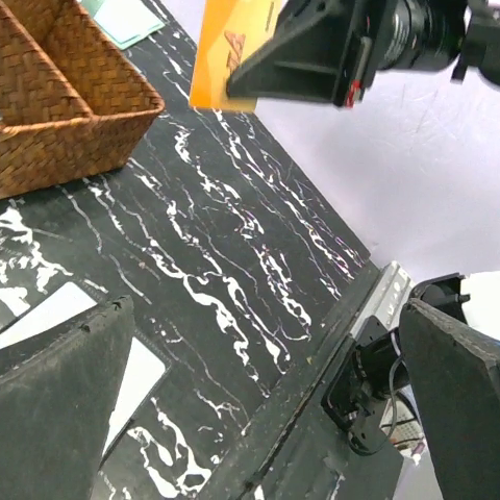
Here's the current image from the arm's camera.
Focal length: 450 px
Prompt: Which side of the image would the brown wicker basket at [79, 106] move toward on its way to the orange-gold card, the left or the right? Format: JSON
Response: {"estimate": "right"}

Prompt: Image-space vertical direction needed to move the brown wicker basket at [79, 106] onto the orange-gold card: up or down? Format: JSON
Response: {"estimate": "up"}

